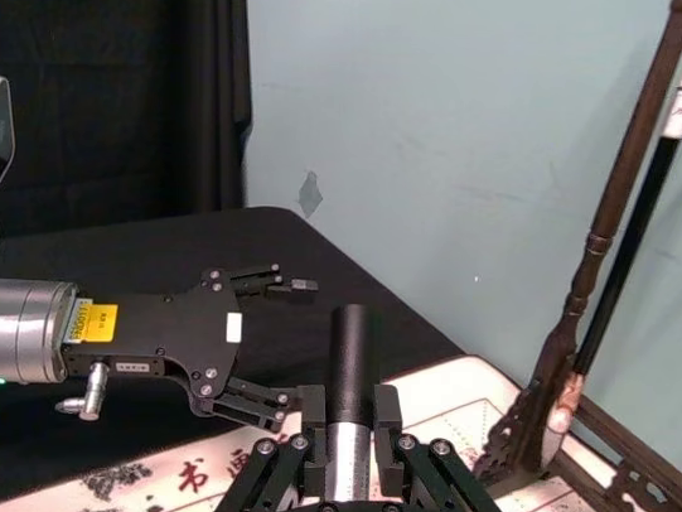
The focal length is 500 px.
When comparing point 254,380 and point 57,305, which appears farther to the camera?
point 254,380

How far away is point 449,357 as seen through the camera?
499 mm

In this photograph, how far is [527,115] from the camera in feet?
1.365

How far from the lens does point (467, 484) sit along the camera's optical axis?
0.135m

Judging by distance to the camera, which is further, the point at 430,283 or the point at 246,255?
the point at 246,255

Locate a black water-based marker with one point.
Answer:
(353,358)

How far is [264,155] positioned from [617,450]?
721 mm

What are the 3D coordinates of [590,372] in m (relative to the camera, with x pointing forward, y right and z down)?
(0.410, 0.203, 0.095)

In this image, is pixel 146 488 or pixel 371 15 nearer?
pixel 146 488

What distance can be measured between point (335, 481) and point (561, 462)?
23.0 centimetres

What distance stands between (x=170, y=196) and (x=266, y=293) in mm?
720

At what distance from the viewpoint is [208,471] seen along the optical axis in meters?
0.358

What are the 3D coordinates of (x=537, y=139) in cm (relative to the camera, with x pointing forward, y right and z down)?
(41.2, 16.3, -9.7)

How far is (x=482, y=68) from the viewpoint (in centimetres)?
44.6

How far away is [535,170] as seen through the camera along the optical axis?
1.378 ft

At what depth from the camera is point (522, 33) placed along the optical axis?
1.332 feet

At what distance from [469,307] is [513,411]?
194mm

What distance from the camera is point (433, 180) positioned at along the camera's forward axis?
52.6 centimetres
